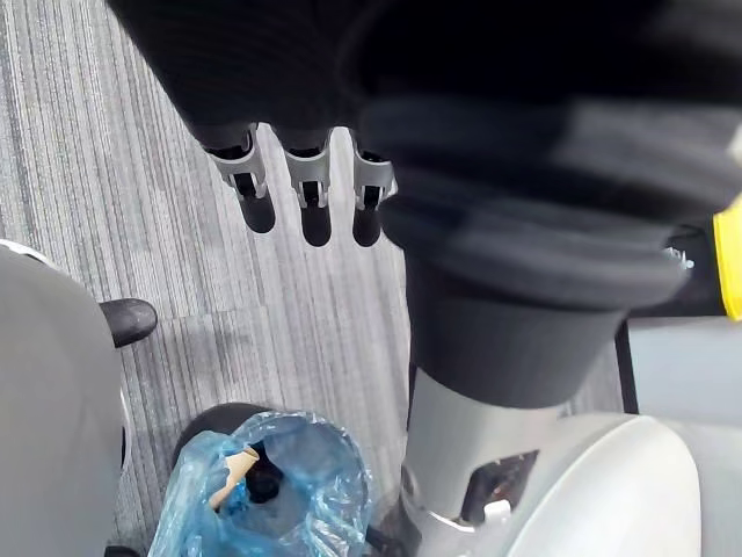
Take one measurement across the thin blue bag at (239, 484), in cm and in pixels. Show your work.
Actual size ≈ 24.0 cm
Edge pixels: (168, 484), (370, 484)
Size in the image = 370 - 168 = 202 px
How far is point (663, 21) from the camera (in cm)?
4.0
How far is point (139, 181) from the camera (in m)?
0.557
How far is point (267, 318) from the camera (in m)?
0.642
